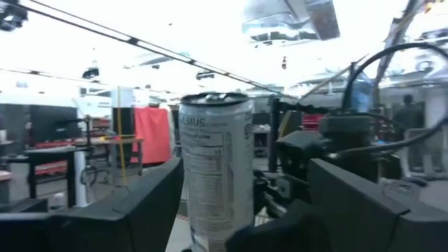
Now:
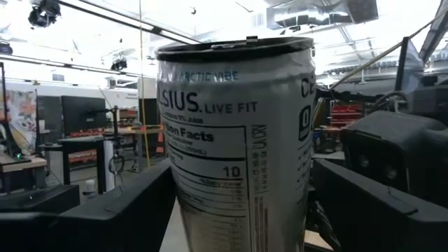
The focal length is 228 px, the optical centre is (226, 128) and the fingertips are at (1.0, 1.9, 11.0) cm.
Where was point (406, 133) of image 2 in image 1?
[305, 142]
